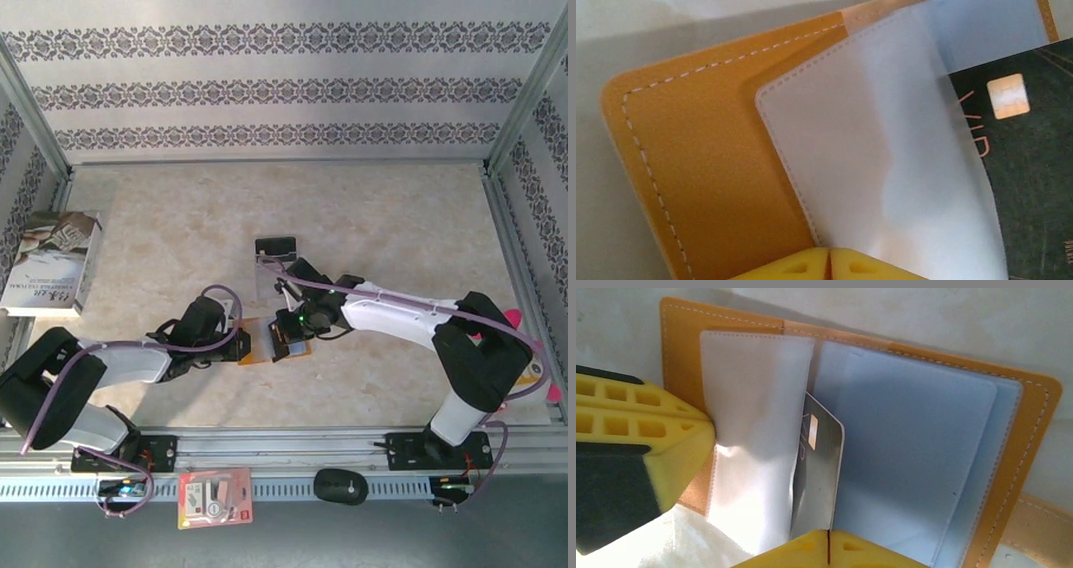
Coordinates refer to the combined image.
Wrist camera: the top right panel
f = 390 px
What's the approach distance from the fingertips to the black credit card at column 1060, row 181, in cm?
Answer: Ignoring sideways offset, the black credit card at column 1060, row 181 is ahead of the fingertips along the tool axis by 2 centimeters.
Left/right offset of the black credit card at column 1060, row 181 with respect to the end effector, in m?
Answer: To be in line with the black credit card at column 1060, row 181, the fingertips should slide 0.06 meters right.
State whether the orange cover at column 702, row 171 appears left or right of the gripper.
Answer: The lateral correction needed for the orange cover at column 702, row 171 is to the left.
